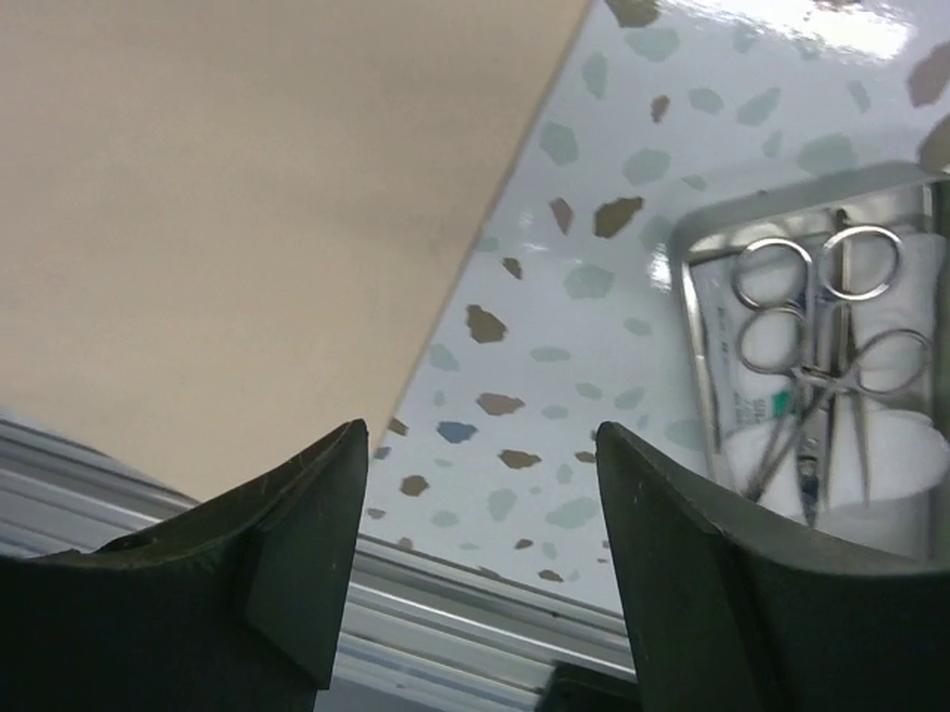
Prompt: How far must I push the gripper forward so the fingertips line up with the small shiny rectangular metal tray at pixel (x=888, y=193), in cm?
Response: The small shiny rectangular metal tray is 8.4 cm ahead.

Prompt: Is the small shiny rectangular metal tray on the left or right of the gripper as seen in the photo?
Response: Right.

